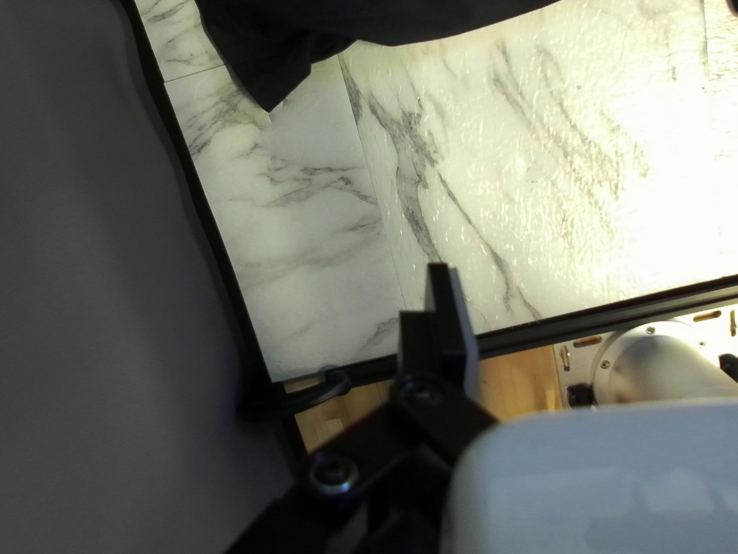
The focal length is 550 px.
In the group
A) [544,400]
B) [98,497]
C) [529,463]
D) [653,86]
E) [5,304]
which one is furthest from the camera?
[544,400]

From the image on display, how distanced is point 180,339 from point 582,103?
40.4 centimetres

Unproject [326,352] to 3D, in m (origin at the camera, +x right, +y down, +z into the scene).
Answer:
(-0.044, 0.078, 0.580)

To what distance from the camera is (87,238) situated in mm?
390

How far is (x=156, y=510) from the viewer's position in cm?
40.2

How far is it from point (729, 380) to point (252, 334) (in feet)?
1.416

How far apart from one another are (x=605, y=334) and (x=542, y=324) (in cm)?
6.9

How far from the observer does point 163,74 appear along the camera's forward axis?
50.3 cm

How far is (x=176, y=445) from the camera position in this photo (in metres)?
0.443

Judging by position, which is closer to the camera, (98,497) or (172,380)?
(98,497)

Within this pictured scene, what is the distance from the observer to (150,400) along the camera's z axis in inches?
16.56

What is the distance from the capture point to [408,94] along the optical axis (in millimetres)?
501

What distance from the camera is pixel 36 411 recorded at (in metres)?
0.317

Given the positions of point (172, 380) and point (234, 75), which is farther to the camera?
point (234, 75)

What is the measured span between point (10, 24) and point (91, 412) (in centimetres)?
25.2

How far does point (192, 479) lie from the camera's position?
17.92 inches

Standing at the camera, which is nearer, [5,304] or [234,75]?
[5,304]

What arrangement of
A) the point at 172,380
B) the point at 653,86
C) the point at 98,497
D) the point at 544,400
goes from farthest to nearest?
the point at 544,400
the point at 653,86
the point at 172,380
the point at 98,497

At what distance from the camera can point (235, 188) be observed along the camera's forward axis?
53.2 cm

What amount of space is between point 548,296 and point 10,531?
0.461 m

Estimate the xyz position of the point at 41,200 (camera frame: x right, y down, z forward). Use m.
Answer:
(-0.203, -0.047, 0.356)

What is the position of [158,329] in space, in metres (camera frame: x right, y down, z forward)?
(-0.167, 0.042, 0.450)

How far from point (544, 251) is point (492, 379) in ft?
0.477
